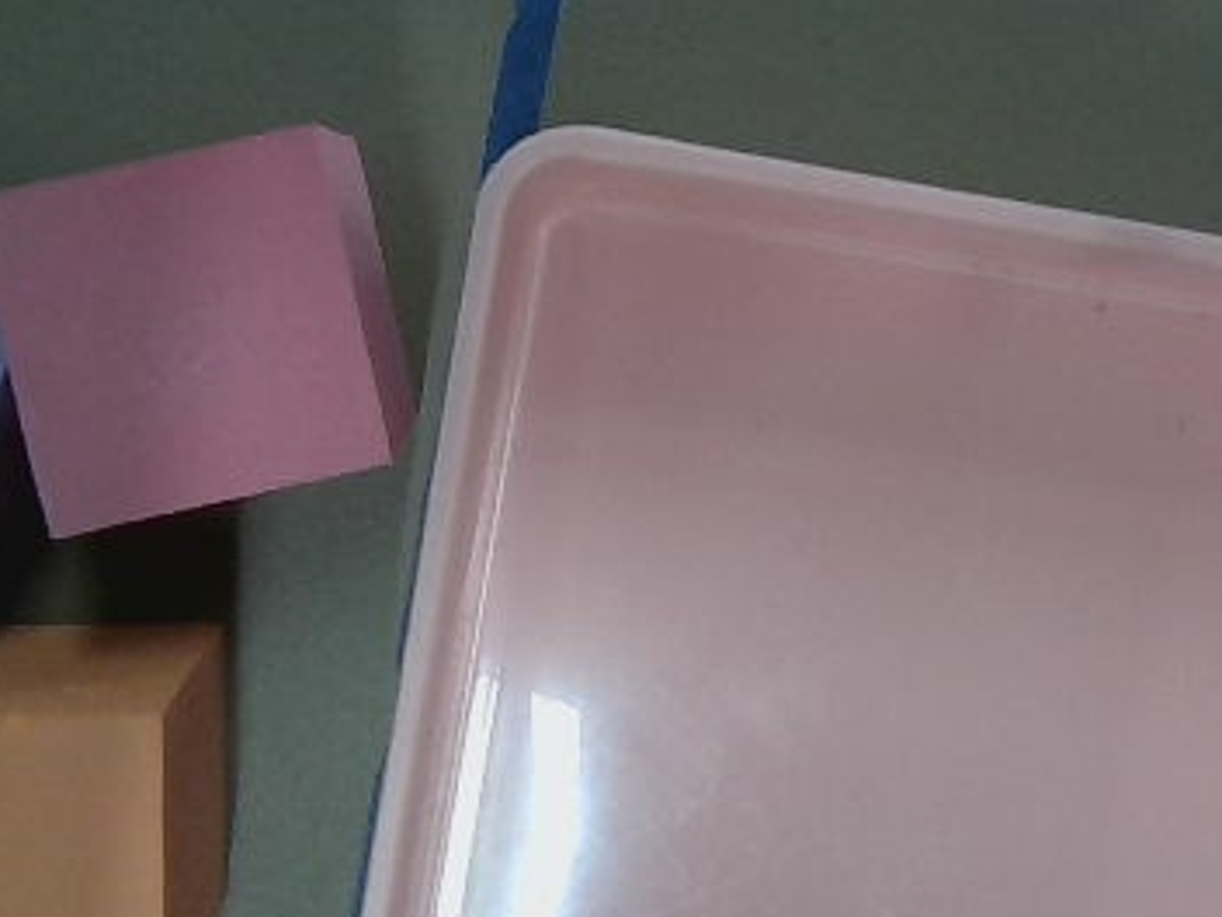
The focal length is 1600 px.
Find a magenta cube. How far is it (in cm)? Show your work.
Position in the image: (196, 300)
Endpoints: (158, 159), (233, 498)
Apparent span = √((233 − 158)² + (498 − 159)²) = 347 px
True span ≈ 5.8 cm
Depth = focal length × true span / apparent span = 1600 × 5.8 / 347 = 26.7 cm
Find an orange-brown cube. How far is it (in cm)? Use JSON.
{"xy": [26, 783], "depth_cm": 27.9}
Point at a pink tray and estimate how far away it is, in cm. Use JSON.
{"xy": [1074, 717], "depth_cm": 34.9}
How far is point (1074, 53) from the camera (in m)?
0.335
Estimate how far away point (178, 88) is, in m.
0.322
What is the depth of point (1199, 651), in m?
0.349
